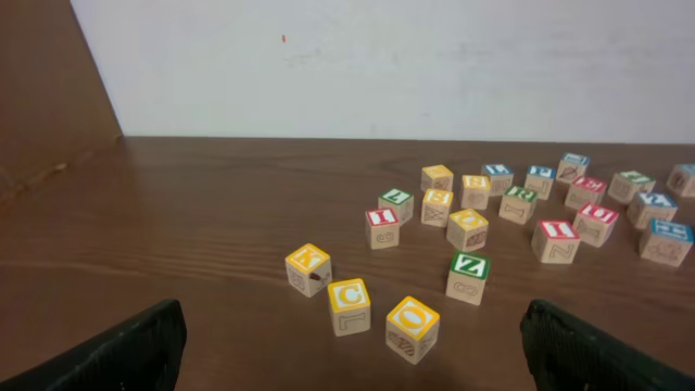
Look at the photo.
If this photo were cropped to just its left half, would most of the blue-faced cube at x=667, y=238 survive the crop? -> no
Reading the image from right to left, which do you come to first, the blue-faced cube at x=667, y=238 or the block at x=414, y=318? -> the blue-faced cube
